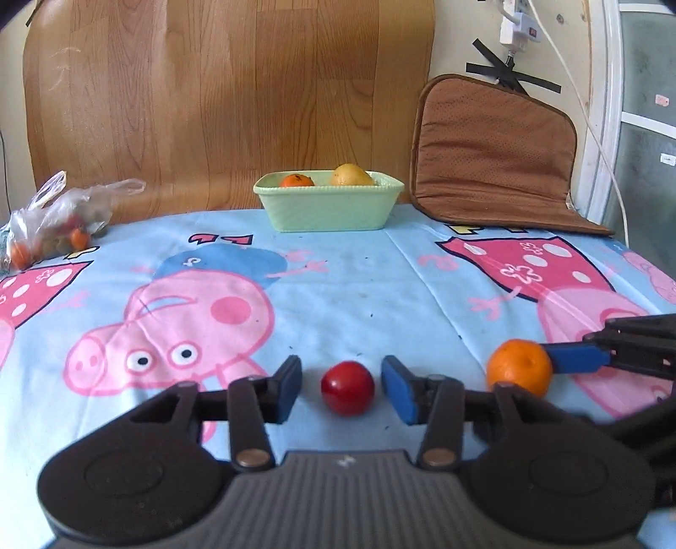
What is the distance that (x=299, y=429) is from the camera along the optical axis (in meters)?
0.136

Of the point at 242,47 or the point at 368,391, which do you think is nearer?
the point at 368,391

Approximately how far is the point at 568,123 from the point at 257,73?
594 millimetres

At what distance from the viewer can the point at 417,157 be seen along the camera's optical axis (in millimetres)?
477

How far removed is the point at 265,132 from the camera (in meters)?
0.431

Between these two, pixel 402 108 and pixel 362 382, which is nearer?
pixel 362 382

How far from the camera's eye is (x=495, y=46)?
38.1 centimetres

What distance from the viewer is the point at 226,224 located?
37.5 cm

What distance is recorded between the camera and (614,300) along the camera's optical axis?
0.749ft

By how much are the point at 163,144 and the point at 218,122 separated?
0.101 metres

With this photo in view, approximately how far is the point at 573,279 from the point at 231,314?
0.319 meters

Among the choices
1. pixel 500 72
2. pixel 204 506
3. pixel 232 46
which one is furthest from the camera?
pixel 500 72

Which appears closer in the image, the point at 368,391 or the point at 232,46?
the point at 368,391

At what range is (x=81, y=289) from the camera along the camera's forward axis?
230 millimetres

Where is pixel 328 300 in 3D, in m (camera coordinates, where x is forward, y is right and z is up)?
(0.228, -0.013, -0.008)

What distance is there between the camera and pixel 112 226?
1.273 feet

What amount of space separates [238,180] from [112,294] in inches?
11.95

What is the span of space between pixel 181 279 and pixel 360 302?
0.514 feet

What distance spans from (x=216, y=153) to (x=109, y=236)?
21.1cm

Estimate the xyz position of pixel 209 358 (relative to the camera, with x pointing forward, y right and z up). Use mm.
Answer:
(171, -81, -41)

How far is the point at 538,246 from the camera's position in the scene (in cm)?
33.5

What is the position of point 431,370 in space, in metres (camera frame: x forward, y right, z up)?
(0.169, 0.048, -0.045)

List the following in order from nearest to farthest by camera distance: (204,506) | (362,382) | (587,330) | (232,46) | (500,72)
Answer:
(204,506), (362,382), (587,330), (232,46), (500,72)
